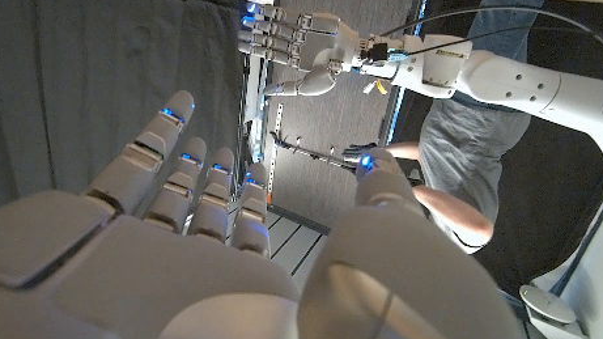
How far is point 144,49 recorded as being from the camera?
2.561 ft

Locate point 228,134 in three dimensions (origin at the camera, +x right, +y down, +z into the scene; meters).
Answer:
(-0.339, -0.149, 1.281)

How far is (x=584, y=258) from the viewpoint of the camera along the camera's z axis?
152.9 centimetres

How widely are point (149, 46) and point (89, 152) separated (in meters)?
0.334

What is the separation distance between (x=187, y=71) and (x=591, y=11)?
161.3 cm

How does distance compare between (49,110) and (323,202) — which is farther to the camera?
(323,202)

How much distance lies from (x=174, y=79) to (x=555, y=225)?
178.3 cm

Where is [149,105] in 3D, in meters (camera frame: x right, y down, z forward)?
(-0.490, -0.191, 0.868)

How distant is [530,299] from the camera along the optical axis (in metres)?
1.582

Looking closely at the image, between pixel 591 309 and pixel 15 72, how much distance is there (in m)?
2.199

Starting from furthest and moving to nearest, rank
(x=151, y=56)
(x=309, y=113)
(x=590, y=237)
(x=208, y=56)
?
(x=309, y=113) > (x=590, y=237) > (x=208, y=56) > (x=151, y=56)

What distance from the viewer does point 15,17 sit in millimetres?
503

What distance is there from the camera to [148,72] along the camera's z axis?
821 millimetres

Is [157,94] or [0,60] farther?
[157,94]

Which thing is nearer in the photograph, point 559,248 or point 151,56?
point 151,56

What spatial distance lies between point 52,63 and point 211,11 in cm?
51.4

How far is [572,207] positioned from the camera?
149.9 cm

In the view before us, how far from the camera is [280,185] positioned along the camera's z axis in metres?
2.560

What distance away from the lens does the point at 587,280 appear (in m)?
1.496

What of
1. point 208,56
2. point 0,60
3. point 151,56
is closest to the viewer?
point 0,60

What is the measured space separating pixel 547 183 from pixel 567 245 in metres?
0.288

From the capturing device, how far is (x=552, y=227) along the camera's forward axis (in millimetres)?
1549

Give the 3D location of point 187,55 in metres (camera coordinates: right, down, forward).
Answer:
(-0.386, -0.354, 0.924)
